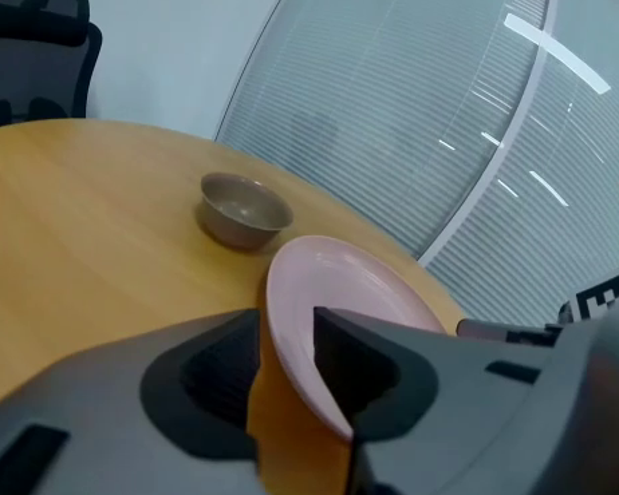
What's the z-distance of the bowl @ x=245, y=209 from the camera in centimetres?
25.0

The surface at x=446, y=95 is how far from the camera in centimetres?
44.1

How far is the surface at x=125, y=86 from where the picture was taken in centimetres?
47.4

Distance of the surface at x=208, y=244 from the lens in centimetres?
19.6

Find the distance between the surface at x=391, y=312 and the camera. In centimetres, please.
22.8

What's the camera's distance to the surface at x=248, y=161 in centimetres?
47.3

